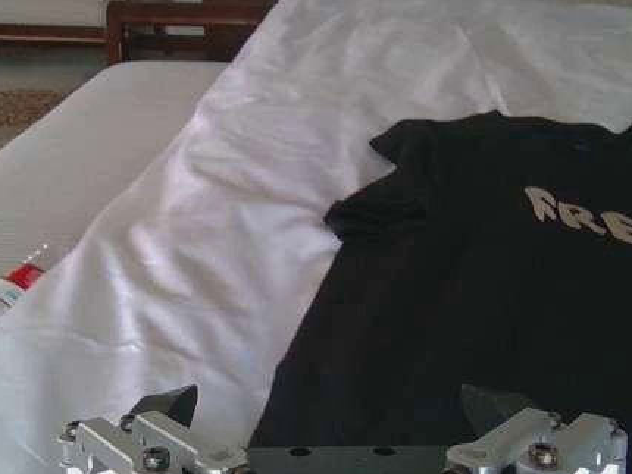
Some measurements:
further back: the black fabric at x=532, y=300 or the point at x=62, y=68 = The point at x=62, y=68
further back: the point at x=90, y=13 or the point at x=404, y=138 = The point at x=90, y=13
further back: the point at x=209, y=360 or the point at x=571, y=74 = The point at x=571, y=74
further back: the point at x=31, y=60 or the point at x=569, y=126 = The point at x=31, y=60
